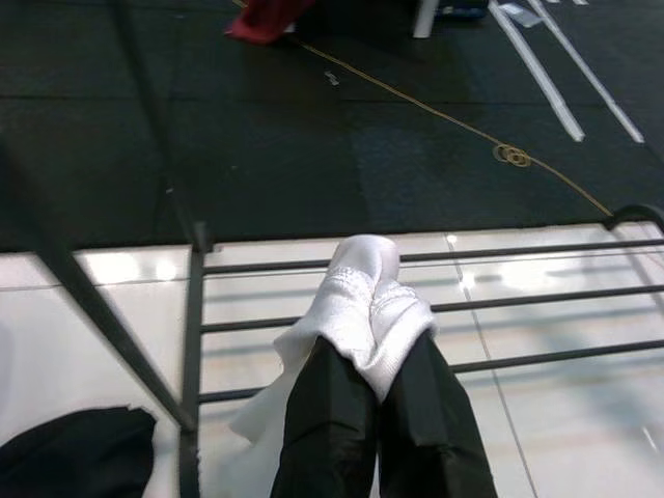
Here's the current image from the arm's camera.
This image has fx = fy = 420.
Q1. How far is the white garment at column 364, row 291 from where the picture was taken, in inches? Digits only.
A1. 3.5

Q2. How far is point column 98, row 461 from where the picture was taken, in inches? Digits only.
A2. 23.6

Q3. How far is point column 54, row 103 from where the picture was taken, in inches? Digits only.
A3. 39.5

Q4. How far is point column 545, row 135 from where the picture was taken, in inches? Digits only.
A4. 46.4

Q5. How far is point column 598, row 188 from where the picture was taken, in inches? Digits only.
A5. 43.0

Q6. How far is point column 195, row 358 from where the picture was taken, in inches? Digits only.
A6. 24.2

